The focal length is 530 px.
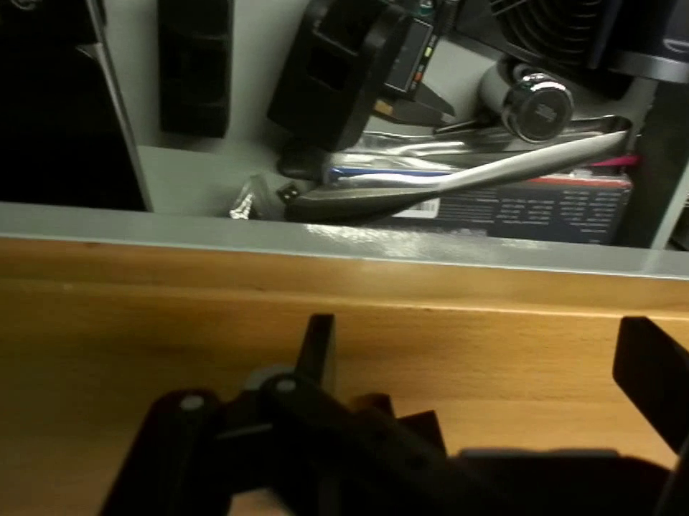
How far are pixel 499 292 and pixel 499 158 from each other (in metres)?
0.11

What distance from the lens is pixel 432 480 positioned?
0.257ft

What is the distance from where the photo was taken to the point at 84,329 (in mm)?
225

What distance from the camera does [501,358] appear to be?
250 millimetres

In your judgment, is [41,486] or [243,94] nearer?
[41,486]

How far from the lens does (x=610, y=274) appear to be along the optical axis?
0.912 ft

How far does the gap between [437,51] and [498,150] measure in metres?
0.07

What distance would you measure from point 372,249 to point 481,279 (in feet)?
0.19

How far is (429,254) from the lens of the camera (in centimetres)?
27.2

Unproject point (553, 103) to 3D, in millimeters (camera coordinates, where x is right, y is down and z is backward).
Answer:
(114, -84, -280)

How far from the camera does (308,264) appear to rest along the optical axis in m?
0.25

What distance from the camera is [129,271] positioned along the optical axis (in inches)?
8.91

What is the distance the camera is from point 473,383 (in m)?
0.26

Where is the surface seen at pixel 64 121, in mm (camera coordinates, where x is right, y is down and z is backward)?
(-152, -74, -298)

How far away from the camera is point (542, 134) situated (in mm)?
288

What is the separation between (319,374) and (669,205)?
297 mm

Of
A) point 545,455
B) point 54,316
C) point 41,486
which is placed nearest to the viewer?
point 545,455

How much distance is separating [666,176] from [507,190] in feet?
0.33

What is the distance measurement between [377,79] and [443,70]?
6.0 cm

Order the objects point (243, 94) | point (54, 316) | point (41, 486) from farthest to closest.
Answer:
1. point (243, 94)
2. point (41, 486)
3. point (54, 316)

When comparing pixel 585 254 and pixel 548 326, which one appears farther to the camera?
pixel 585 254

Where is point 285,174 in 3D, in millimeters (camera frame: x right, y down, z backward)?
(-39, -55, -350)

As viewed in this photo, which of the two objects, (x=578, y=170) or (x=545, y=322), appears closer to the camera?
(x=545, y=322)
